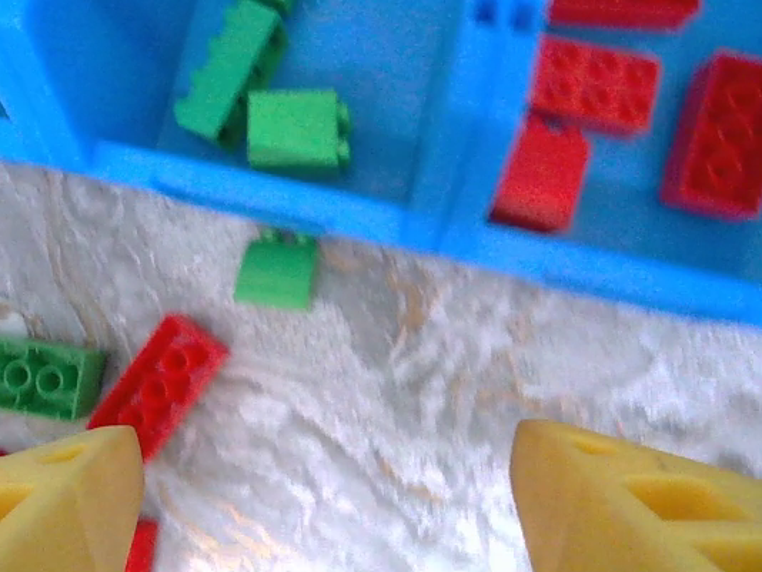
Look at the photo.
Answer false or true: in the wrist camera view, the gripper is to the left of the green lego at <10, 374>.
false
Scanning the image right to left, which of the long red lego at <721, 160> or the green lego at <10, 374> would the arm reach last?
the green lego
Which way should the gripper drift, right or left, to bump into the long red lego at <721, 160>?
right
